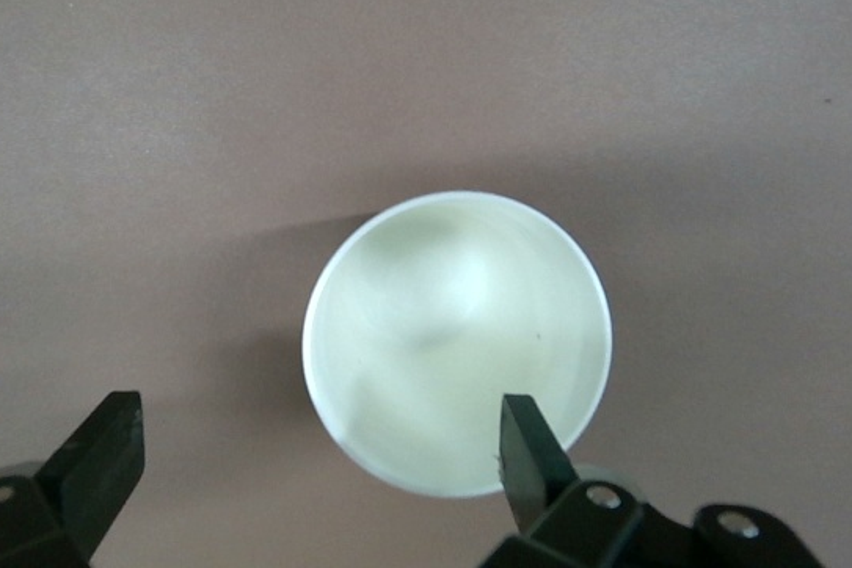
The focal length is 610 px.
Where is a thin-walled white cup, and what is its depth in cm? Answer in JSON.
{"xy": [460, 300], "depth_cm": 23.0}
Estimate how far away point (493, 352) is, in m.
0.209
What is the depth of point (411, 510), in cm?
23.9
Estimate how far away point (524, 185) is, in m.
0.233
